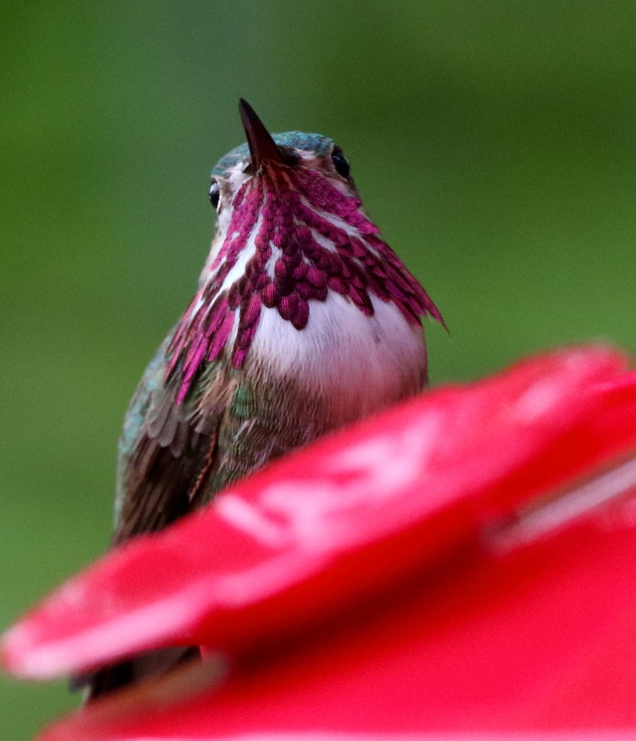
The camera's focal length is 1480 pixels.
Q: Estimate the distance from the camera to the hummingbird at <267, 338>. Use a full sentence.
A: Relative to the camera, the hummingbird at <267, 338> sits at a depth of 126 millimetres.
